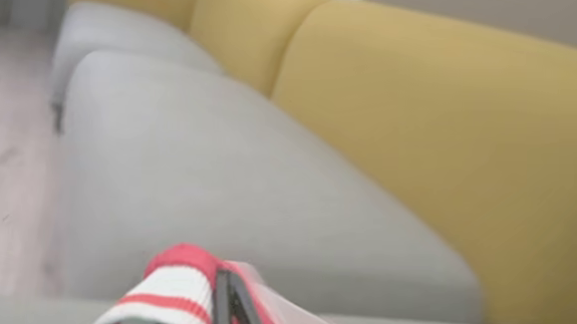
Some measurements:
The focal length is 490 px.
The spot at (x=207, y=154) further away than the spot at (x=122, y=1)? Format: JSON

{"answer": false}

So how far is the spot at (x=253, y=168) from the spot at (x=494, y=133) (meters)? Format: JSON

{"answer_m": 0.4}

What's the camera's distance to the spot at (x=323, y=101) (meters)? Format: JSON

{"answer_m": 1.3}

